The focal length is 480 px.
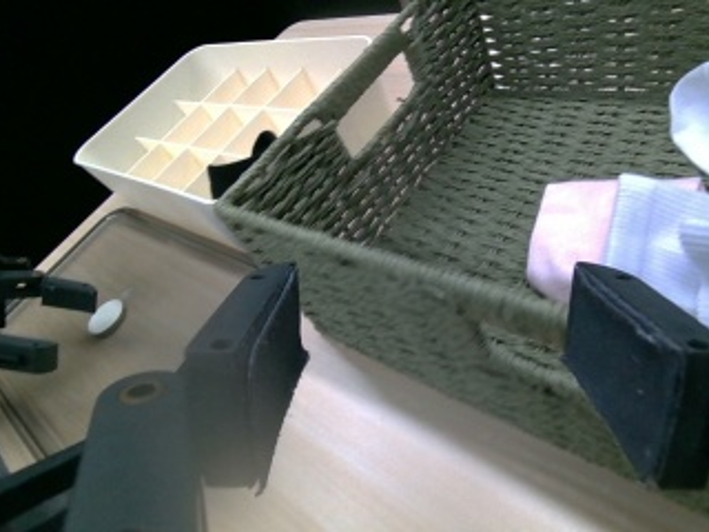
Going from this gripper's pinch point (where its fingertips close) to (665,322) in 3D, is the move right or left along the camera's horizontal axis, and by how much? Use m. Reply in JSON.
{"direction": "right", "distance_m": 0.031}

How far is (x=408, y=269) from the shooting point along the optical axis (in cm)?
16.8

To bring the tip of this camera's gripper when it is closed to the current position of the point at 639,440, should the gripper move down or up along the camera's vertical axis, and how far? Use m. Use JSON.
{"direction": "down", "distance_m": 0.022}

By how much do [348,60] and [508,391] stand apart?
13.39 inches

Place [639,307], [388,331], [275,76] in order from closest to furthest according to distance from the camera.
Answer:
[639,307]
[388,331]
[275,76]

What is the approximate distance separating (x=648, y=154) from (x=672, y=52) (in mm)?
69

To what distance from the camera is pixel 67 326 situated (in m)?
0.461

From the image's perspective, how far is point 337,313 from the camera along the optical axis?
0.875ft

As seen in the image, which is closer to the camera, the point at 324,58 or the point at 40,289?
the point at 40,289

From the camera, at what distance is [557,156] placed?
326mm

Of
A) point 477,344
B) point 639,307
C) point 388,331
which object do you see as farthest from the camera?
point 388,331

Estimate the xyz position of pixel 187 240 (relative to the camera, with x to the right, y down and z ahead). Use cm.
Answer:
(-15.6, -2.4, 46.4)

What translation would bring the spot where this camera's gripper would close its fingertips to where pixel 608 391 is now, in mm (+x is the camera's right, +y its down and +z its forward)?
(28, 16, -29)

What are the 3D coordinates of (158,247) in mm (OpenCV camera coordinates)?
(-188, -18, 479)

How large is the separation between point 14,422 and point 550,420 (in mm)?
413

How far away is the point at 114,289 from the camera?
0.467m

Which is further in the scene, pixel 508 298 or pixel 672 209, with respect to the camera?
pixel 672 209

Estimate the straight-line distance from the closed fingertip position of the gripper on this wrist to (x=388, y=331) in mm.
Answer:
126

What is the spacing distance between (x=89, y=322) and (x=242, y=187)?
273 millimetres

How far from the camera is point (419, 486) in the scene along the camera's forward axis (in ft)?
0.777

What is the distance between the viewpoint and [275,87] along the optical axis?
53.1cm

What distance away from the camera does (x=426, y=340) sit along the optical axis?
0.694 ft

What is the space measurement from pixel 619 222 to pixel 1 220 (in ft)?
4.391

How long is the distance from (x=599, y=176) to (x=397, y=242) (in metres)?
0.140

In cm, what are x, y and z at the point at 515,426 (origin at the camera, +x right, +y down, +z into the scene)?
(8.0, 7.9, 23.2)

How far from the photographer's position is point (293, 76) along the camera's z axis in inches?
18.95

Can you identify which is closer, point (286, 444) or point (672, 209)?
point (672, 209)
